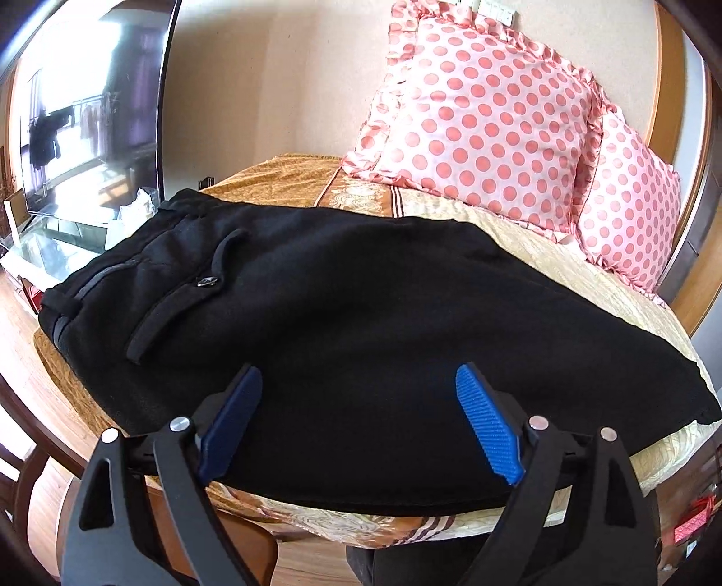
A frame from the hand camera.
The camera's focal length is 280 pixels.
- Please report the distance between the lens and the spot at x=265, y=467. [millimetres]
- Roughly 86 mm.
- depth of the spot at x=293, y=302
[millimetres]
- Roughly 140 mm.
- please estimate depth for the spot at x=191, y=312
[millimetres]
- Roughly 117 mm.
